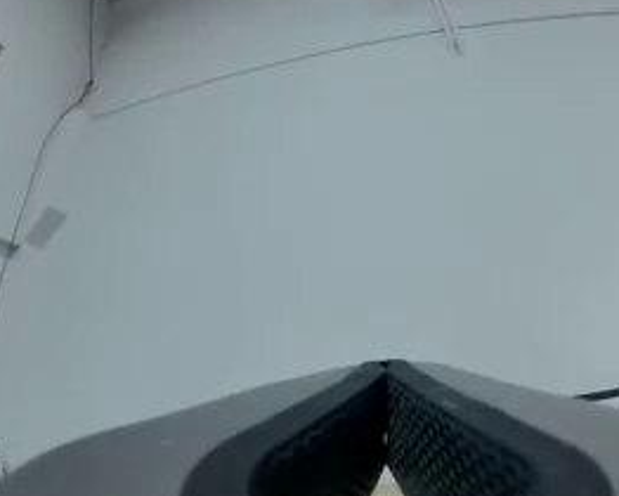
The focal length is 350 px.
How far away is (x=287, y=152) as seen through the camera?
1.171m

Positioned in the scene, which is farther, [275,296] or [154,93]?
[154,93]

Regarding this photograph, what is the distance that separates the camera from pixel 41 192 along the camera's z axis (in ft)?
4.675

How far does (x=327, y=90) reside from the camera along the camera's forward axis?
3.898 feet

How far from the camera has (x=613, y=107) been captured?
2.697ft

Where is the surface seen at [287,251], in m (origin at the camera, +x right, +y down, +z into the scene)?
(-0.067, 0.011, 1.067)

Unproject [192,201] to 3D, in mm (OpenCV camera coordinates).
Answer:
(-412, -154, 1241)

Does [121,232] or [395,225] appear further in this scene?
[121,232]

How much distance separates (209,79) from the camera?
1402 mm

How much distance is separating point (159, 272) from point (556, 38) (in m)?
1.629

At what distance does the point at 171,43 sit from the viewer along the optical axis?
158.0 centimetres

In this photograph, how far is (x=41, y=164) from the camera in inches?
57.08

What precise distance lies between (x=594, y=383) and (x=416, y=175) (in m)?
0.734

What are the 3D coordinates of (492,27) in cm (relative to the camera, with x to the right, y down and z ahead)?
(66.3, -81.2, 104.2)

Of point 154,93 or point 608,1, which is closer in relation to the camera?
point 608,1

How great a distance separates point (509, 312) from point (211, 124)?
120.5cm

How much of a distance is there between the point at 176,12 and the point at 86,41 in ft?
1.794

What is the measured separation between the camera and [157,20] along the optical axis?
1.696 m

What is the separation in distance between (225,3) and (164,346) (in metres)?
1.573

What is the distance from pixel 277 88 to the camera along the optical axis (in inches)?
49.85

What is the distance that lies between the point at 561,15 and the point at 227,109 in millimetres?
1362
